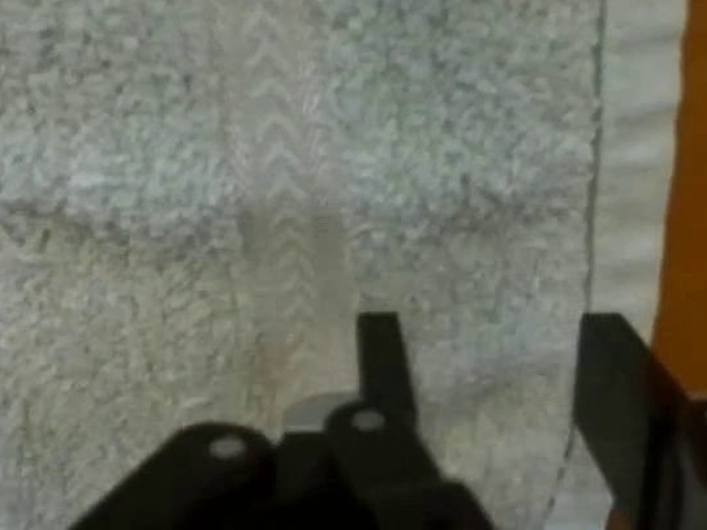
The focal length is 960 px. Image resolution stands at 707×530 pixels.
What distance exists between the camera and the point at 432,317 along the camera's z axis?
18.5cm

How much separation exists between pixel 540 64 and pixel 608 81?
0.01m

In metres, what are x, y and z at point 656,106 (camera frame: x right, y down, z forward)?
(0.054, -0.028, 0.172)

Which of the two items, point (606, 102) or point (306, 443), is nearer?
point (306, 443)

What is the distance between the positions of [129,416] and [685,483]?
107 mm

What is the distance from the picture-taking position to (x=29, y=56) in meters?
0.15

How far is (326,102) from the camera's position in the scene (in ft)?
0.53

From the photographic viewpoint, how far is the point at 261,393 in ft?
0.61

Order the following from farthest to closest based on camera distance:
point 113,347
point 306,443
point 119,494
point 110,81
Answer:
point 113,347 > point 110,81 > point 306,443 > point 119,494

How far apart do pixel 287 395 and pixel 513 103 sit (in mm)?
71

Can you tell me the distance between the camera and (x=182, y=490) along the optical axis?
110 mm

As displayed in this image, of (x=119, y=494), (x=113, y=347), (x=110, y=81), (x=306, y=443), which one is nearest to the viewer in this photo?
(x=119, y=494)

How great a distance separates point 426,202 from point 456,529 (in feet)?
0.28

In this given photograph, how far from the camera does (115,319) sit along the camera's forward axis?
0.574ft

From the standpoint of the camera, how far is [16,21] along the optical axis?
14.7 centimetres

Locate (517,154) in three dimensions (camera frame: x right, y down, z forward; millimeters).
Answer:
(29, -20, 171)

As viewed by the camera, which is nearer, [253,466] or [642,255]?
[253,466]

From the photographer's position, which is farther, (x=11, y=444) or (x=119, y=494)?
(x=11, y=444)

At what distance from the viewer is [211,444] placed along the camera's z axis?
118mm

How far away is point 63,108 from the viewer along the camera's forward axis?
0.508 feet

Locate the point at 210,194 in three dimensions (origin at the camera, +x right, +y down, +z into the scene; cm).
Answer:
(-2.5, -1.2, 16.5)

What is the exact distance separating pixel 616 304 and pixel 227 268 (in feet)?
0.25

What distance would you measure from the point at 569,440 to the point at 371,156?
0.265 ft
